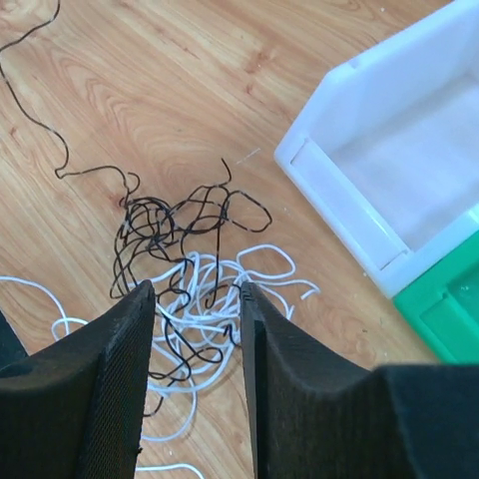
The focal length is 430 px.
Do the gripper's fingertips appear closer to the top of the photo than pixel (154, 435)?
Yes
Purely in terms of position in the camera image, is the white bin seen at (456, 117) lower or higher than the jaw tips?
Higher
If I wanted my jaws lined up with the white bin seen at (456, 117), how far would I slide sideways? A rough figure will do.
Right 18 cm
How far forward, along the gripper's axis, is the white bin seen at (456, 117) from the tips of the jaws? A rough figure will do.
19 cm
